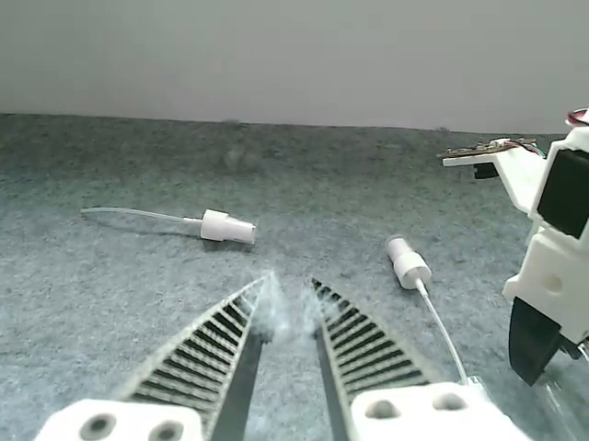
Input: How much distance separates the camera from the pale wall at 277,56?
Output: 43.4 centimetres
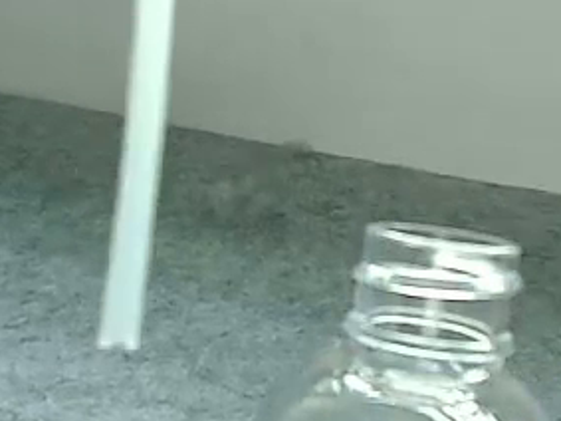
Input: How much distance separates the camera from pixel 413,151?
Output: 50.4 centimetres
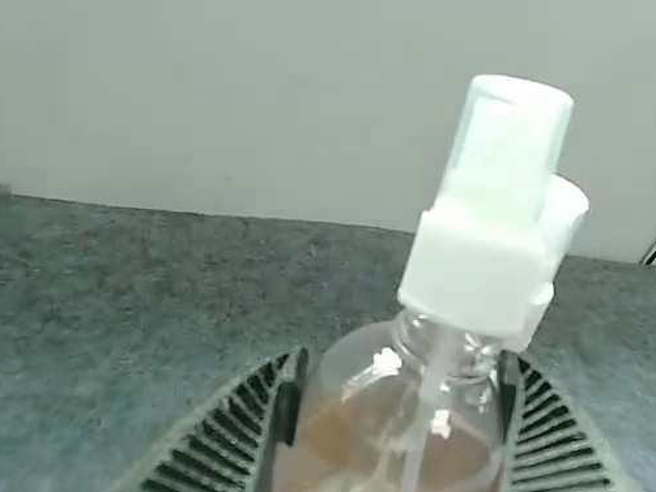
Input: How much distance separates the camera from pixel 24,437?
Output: 21.1 centimetres
